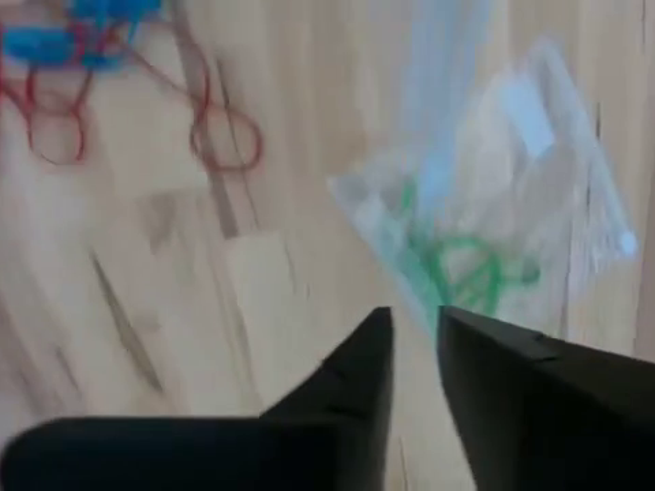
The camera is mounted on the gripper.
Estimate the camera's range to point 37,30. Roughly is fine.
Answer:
Roughly 8 in.
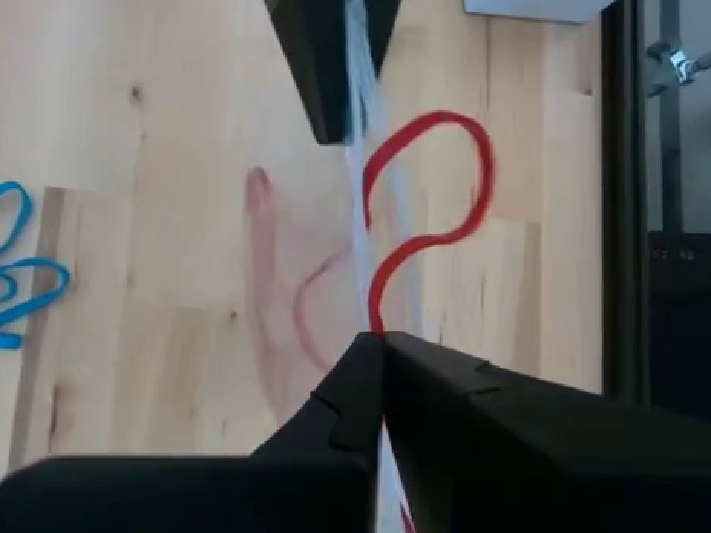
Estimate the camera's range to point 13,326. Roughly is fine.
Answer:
Roughly 9 in.
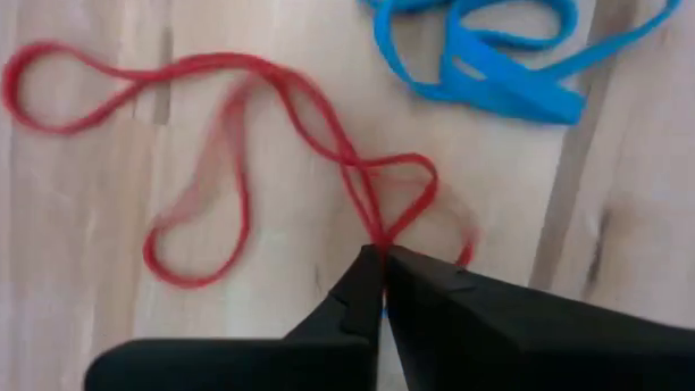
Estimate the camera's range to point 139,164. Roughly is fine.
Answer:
Roughly 4 in.
